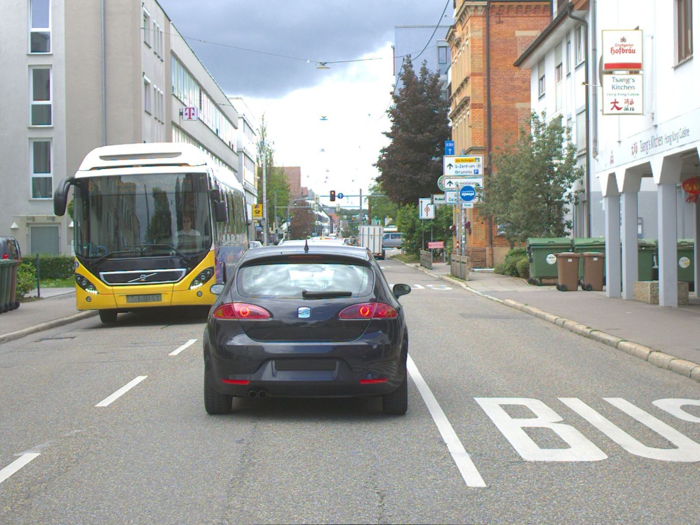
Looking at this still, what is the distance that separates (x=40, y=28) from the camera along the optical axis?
187 feet

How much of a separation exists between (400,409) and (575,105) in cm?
4123

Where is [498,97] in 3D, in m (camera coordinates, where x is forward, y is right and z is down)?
(65.32, 6.49, -7.14)

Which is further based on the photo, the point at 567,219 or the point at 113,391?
the point at 567,219

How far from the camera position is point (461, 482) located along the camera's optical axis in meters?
9.51

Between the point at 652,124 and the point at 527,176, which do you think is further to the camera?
the point at 527,176

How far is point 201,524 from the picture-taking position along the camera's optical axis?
8.03 m

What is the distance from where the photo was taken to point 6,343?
74.0ft

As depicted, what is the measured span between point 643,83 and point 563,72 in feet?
83.7

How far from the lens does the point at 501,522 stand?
820 cm

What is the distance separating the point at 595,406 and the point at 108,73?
45.6 metres

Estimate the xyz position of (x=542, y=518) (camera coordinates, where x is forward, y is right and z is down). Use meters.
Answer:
(8.42, 1.08, 1.43)

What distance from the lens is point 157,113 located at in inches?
2383

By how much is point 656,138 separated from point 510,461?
2163 centimetres

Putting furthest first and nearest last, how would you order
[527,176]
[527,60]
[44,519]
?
1. [527,60]
2. [527,176]
3. [44,519]

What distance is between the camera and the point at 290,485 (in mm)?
9176

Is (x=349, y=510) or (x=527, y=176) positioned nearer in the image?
(x=349, y=510)

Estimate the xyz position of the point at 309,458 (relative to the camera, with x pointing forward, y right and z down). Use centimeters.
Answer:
(1036, -28, 135)

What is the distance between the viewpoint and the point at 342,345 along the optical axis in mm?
11908

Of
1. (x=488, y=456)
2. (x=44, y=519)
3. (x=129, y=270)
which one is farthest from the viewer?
(x=129, y=270)

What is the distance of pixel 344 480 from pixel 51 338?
16.0 meters

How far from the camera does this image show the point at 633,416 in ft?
42.7

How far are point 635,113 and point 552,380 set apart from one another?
14.4m
